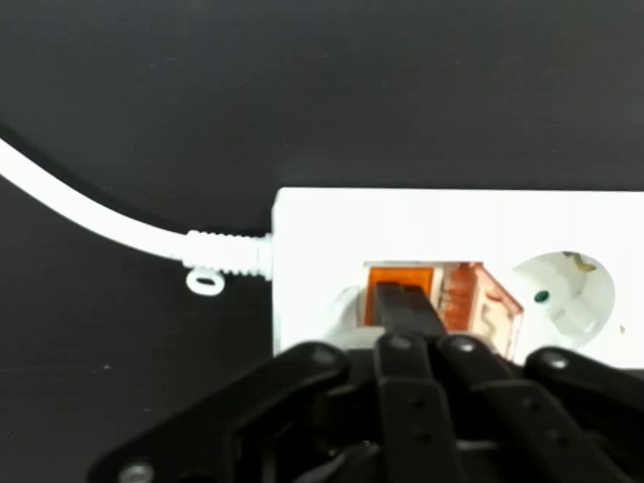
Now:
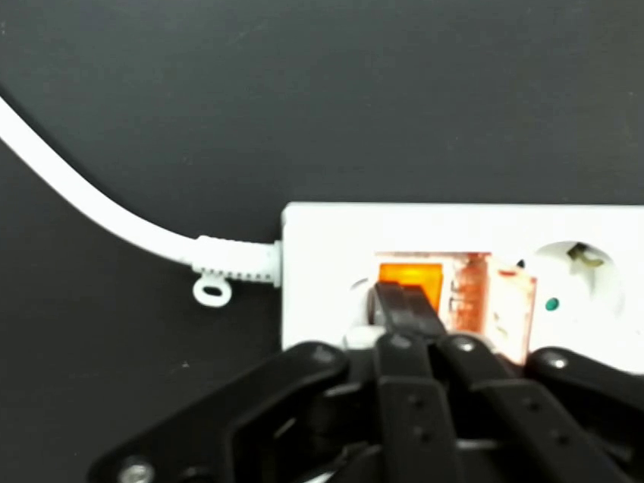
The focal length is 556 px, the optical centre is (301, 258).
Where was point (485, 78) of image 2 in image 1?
[401, 133]
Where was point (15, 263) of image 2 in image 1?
out of view
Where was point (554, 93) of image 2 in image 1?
[470, 151]
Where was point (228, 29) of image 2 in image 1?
[135, 67]
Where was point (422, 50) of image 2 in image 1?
[338, 101]
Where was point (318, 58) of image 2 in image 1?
[229, 103]
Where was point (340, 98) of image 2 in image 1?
[252, 143]
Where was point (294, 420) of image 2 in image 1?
on the gripper
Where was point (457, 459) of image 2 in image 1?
on the gripper
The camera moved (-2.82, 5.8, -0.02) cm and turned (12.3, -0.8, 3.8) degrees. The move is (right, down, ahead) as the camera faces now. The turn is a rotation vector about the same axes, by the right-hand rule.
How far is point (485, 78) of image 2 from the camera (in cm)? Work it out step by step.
Match in image 1: (401, 133)
Lens distortion: small
Corrected for the turn = (401, 133) rotated by (-12.3, 0.8, -3.8) degrees = (402, 248)
Shift in y = 248 − 78 = 170 px
Pixels from centre = 248 − 258 = -10 px
Depth = (focal length × move down − pixels from centre × move ahead) / shift = (556 × 5.8 − (-10) × (-0.02)) / 170 = (3224.8 − 0.2) / 170 = 3224.6 / 170 = 19.0 cm
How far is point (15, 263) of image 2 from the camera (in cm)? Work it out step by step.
Match in image 1: out of view, so can't triangulate
Depth by eye ≈ 20.2 cm
